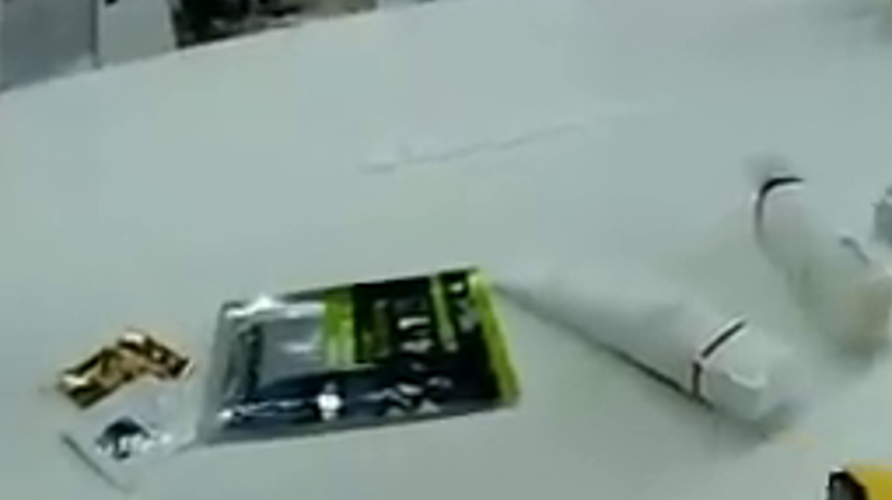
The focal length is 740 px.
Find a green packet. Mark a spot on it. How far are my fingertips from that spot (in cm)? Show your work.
Where the fingertips would meet: pixel (379, 436), depth ~ 12.4 cm
Green packet: pixel (348, 358), depth ~ 38.6 cm
Forward = object depth - fingertip depth = 38.6 - 12.4 = 26.2 cm
Right of the fingertips ~ -2.2 cm
Down from the fingertips ~ 6.1 cm
Straight-line distance = sqrt(forward**2 + right**2 + down**2) = sqrt(26.2**2 + (-2.2)**2 + 6.1**2) = 27.0 cm
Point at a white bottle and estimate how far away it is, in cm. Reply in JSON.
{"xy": [844, 288], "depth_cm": 32.9}
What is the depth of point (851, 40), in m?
0.809
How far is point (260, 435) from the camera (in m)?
0.339
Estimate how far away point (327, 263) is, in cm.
48.4
